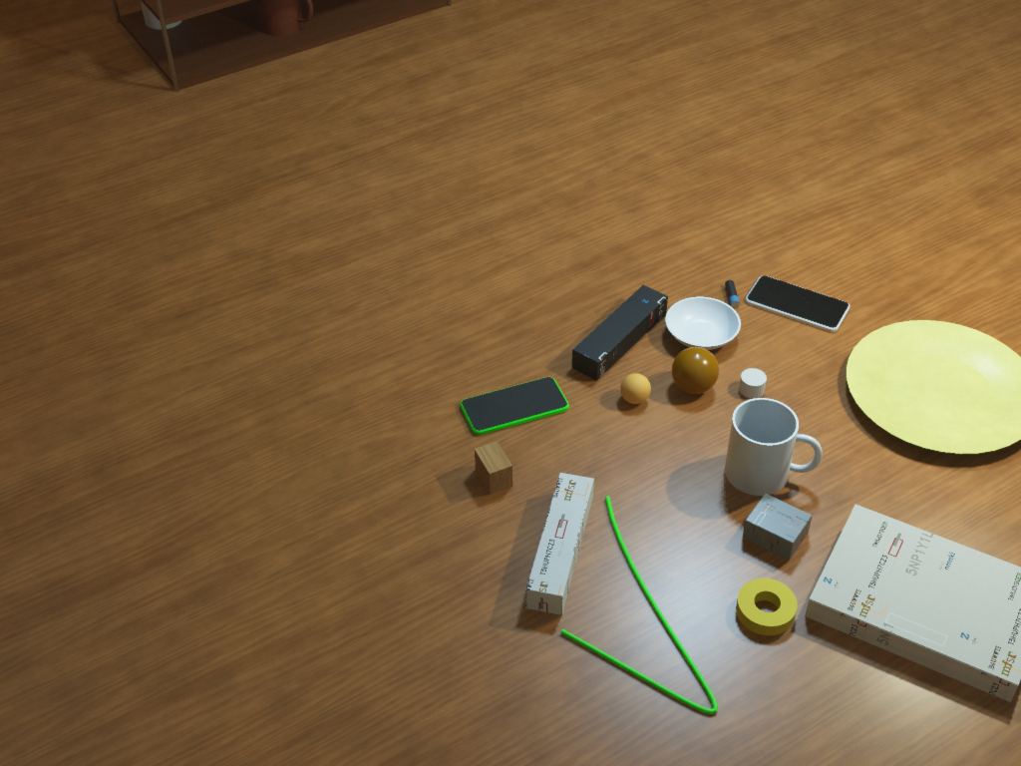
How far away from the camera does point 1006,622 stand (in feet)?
5.066

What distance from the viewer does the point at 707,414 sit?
1842 millimetres

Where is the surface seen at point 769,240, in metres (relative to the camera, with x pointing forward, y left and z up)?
(2.119, -0.418, 0.229)

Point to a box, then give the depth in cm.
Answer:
(619,332), 191.0 cm

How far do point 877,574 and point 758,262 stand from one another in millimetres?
644

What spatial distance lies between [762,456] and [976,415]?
36.2 centimetres

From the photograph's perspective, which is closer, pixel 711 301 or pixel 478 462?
pixel 478 462

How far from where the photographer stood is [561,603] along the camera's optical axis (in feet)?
5.194

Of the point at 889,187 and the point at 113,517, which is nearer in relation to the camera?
the point at 113,517

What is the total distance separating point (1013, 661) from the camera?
1.506 meters

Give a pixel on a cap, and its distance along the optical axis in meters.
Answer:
[752,383], 1.849 meters

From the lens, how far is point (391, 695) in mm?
1522

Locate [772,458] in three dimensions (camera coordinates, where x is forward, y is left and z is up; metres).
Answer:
(1.683, -0.336, -0.097)

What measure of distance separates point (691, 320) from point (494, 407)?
13.68 inches

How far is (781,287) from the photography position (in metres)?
2.023

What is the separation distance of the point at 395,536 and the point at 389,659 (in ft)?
0.615

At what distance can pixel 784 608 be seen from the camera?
1.581 metres

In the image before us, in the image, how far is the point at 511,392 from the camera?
186.5 cm

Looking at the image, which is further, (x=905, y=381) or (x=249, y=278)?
(x=249, y=278)
